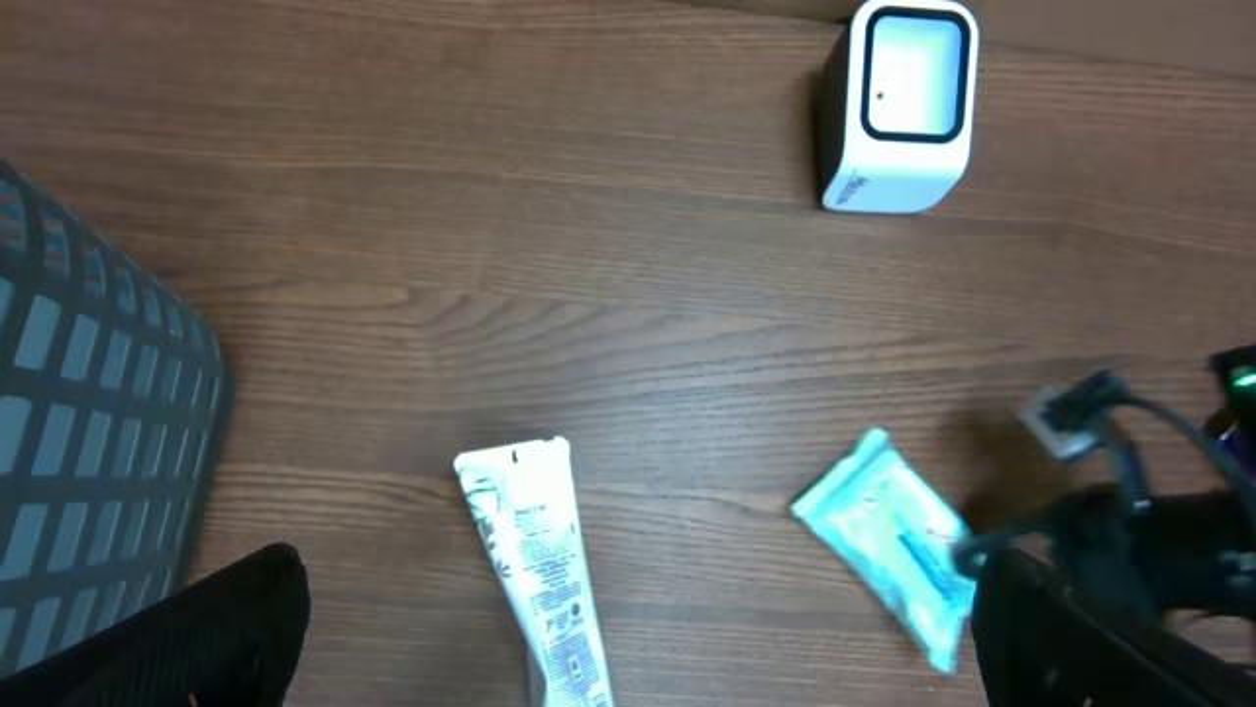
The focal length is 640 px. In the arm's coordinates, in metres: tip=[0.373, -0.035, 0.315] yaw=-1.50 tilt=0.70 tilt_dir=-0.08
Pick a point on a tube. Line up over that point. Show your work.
Tube: pixel (517, 474)
Where the gripper would land: (566, 526)
Gap right in the image ≈ -0.031 m
Gap up in the image ≈ 0.031 m
Image right, in the arm's axes = (cos(yaw), sin(yaw)) = (cos(-1.50), sin(-1.50)) = (0.071, -0.997)
Image up, in the arm's axes = (-sin(yaw), cos(yaw)) = (0.997, 0.071)
Move = gap right × image right + gap up × image up = -0.031 × (0.071, -0.997) + 0.031 × (0.997, 0.071) = (0.029, 0.033) m
Goal = tip + move = (0.373, -0.035) + (0.029, 0.033) = (0.402, -0.002) m
Distance to move = √(0.029² + 0.033²) = 0.044 m
Lined up to begin with (within 0.02 m)? 0.044 ≥ 0.02, so no
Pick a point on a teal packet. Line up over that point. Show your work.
Teal packet: pixel (874, 511)
Where the gripper would land: (566, 526)
Gap right in the image ≈ 0.202 m
Gap up in the image ≈ 0.011 m
Image right, in the arm's axes = (cos(yaw), sin(yaw)) = (cos(-1.50), sin(-1.50)) = (0.071, -0.997)
Image up, in the arm's axes = (-sin(yaw), cos(yaw)) = (0.997, 0.071)
Move = gap right × image right + gap up × image up = 0.202 × (0.071, -0.997) + 0.011 × (0.997, 0.071) = (0.025, -0.201) m
Goal = tip + move = (0.373, -0.035) + (0.025, -0.201) = (0.398, -0.236) m
Distance to move = √(0.025² + (-0.201)²) = 0.203 m
Lined up to begin with (within 0.02 m)? 0.203 ≥ 0.02, so no
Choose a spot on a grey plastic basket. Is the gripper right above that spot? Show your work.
Grey plastic basket: pixel (114, 372)
Where the gripper would land: (566, 526)
Gap right in the image ≈ -0.196 m
Gap up in the image ≈ 0.065 m
Image right, in the arm's axes = (cos(yaw), sin(yaw)) = (cos(-1.50), sin(-1.50)) = (0.071, -0.997)
Image up, in the arm's axes = (-sin(yaw), cos(yaw)) = (0.997, 0.071)
Move = gap right × image right + gap up × image up = -0.196 × (0.071, -0.997) + 0.065 × (0.997, 0.071) = (0.051, 0.200) m
Goal = tip + move = (0.373, -0.035) + (0.051, 0.200) = (0.424, 0.165) m
Distance to move = √(0.051² + 0.200²) = 0.206 m
Lined up (within 0.02 m)? 0.206 ≥ 0.02, so no
